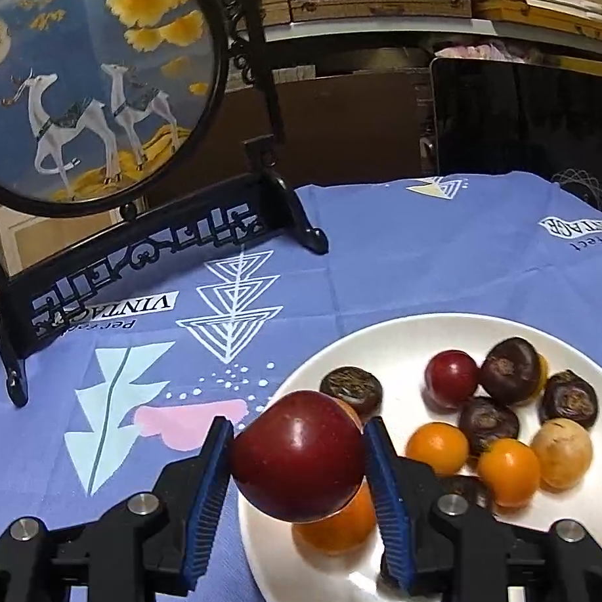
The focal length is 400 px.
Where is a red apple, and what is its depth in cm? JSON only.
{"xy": [296, 461], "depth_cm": 10.2}
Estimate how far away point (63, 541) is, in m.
0.067
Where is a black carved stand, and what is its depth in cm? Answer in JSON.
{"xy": [33, 304], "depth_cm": 37.3}
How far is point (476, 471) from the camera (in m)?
0.194
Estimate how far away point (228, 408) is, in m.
0.297
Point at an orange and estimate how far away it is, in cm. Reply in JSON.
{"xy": [438, 443], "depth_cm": 20.3}
